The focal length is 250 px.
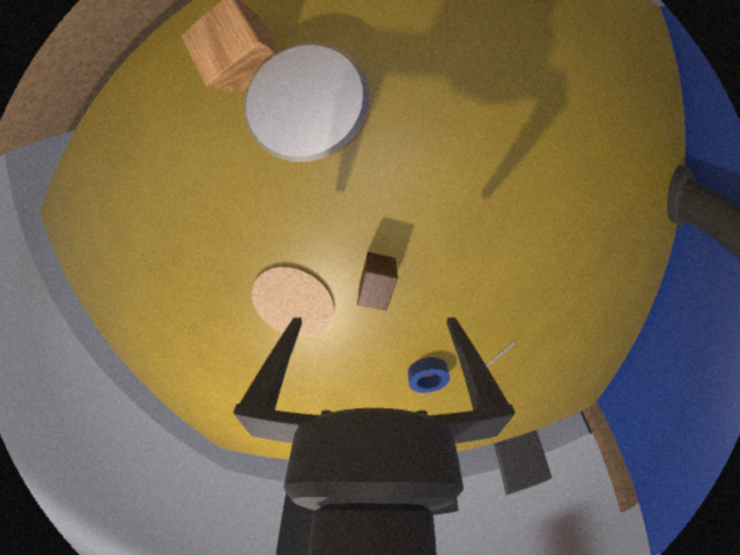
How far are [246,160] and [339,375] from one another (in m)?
0.270

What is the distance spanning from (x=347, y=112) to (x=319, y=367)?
11.07 inches

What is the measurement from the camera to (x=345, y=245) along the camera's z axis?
0.214 m

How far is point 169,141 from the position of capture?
0.157 meters

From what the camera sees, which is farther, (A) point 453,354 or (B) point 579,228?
(A) point 453,354

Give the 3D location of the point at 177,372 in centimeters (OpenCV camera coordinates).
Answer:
(-36.7, 18.2, 35.3)

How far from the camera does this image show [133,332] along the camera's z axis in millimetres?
306

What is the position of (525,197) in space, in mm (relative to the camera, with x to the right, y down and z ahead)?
(137, -71, 182)

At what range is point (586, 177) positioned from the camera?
164 mm

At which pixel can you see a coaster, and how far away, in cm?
(293,298), 24.1 cm

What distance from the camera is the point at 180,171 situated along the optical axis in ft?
0.572

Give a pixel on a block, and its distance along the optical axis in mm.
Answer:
[377,281], 190 mm

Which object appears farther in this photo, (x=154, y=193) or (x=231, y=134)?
(x=154, y=193)

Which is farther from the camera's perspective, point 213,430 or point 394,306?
point 213,430

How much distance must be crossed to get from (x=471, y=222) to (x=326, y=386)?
0.920 ft

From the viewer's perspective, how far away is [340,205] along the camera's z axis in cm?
19.5

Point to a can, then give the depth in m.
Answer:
(306, 102), 0.124 m

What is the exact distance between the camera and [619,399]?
1.112 ft

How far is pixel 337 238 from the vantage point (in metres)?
0.211

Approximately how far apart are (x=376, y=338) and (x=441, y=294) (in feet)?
0.286
